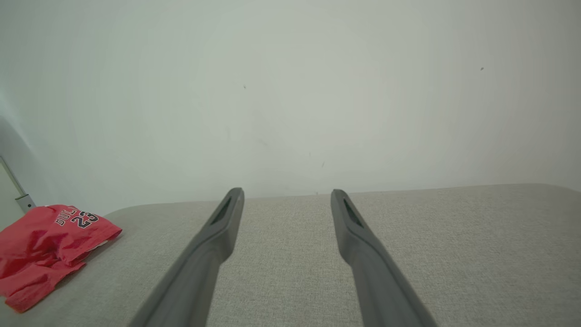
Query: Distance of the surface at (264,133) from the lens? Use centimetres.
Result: Looks like 63.2cm.
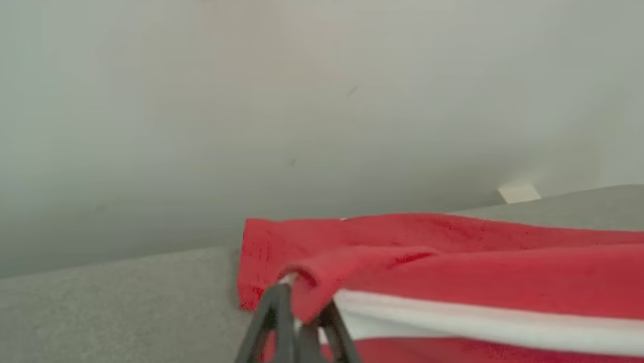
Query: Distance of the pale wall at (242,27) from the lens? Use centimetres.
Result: Looks like 33.7cm.
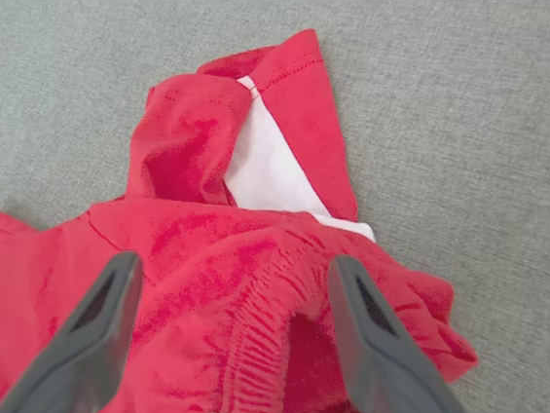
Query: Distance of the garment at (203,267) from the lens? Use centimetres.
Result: Looks like 14.4cm.
